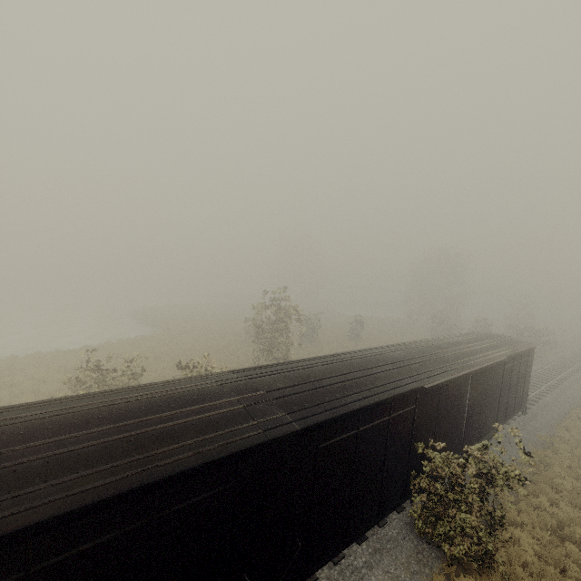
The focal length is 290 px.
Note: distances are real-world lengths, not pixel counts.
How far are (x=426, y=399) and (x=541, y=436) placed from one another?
1269cm

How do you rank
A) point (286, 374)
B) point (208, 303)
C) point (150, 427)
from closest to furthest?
point (150, 427) < point (286, 374) < point (208, 303)

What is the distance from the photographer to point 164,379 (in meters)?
20.3

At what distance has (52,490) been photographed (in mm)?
3652

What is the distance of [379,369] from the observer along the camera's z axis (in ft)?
30.2

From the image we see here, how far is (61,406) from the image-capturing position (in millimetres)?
5492

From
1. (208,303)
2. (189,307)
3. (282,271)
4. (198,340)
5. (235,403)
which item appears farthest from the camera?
(282,271)

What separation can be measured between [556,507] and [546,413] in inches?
401

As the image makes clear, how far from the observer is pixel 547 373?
2819 cm

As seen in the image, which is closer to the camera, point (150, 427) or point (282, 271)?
point (150, 427)

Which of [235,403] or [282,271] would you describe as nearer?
[235,403]

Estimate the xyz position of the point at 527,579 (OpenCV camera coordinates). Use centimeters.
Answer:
(661, 805, 809)

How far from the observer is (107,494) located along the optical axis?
3.74m

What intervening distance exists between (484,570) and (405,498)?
3.13 meters

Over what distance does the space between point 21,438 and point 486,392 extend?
14831mm

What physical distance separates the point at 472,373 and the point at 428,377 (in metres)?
2.71

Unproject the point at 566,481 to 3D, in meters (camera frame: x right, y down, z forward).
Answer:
(11.86, 8.20, 12.46)

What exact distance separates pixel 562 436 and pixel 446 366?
13305mm

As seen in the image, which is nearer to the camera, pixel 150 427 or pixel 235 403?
pixel 150 427

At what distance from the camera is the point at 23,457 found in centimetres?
401
